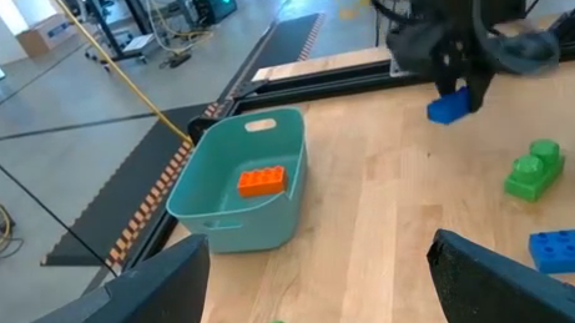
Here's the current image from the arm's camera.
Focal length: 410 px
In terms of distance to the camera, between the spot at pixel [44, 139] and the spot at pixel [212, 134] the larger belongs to the spot at pixel [44, 139].
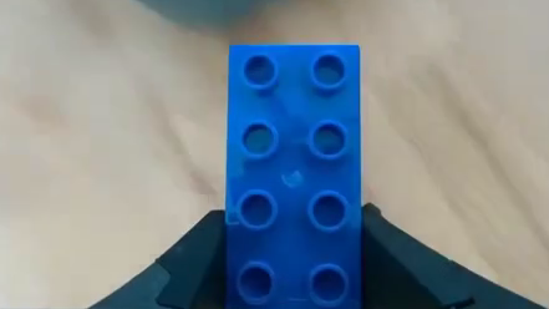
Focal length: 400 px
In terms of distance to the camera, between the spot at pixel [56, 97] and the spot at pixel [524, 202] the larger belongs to the spot at pixel [56, 97].
